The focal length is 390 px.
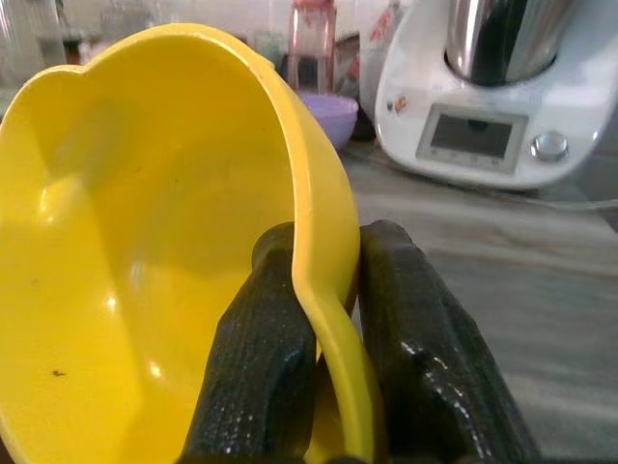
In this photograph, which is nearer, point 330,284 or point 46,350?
point 330,284

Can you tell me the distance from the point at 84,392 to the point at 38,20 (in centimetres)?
85.6

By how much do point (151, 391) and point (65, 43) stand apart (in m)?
0.874

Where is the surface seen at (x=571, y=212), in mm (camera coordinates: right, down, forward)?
(316, -15, 462)

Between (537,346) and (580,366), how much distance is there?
0.96 inches

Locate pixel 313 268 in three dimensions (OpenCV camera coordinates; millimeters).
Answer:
(1, 7, 63)

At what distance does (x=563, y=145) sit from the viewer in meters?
0.461

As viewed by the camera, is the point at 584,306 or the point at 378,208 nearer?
the point at 584,306

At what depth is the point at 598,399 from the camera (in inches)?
8.36

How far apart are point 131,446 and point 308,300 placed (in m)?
0.111

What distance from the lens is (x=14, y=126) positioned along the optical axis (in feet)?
0.434

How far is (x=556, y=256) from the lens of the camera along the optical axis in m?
0.363

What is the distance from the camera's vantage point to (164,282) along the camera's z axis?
0.526 ft

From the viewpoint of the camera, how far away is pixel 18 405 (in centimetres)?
13.0

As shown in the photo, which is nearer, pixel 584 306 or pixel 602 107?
pixel 584 306

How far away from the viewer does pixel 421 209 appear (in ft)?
1.477

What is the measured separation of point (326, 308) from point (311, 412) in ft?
0.055

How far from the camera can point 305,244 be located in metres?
0.063

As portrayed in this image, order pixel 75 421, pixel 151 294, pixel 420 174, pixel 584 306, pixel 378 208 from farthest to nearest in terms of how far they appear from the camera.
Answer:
pixel 420 174
pixel 378 208
pixel 584 306
pixel 151 294
pixel 75 421

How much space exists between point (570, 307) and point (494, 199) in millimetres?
220

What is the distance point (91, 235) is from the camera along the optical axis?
15.9 cm

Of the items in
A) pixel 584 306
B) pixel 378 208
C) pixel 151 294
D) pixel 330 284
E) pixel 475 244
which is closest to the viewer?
pixel 330 284

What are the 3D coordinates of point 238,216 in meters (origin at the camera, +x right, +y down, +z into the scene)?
(-0.025, -0.003, 0.142)
